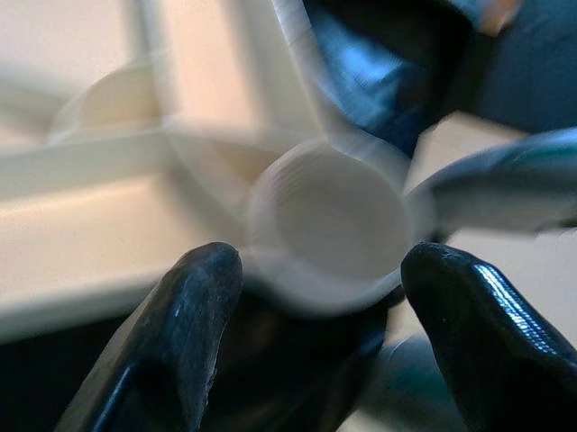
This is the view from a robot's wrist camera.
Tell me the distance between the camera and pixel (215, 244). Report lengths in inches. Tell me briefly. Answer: Approximately 3.8 inches.
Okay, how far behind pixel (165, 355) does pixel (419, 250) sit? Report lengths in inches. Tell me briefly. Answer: By about 1.3 inches.
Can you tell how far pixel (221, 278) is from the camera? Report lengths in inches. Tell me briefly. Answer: Roughly 3.5 inches.
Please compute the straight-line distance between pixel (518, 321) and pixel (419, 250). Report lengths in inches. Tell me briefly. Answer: Best guess: 1.3 inches.
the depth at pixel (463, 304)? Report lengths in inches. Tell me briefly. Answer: 2.9 inches, roughly.
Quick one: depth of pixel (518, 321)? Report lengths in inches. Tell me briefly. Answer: Roughly 2.5 inches from the viewpoint.
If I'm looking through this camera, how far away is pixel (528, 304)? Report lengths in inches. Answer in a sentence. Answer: The camera is 2.6 inches from pixel (528, 304).
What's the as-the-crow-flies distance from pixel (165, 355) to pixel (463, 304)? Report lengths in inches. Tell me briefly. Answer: Around 2.3 inches.
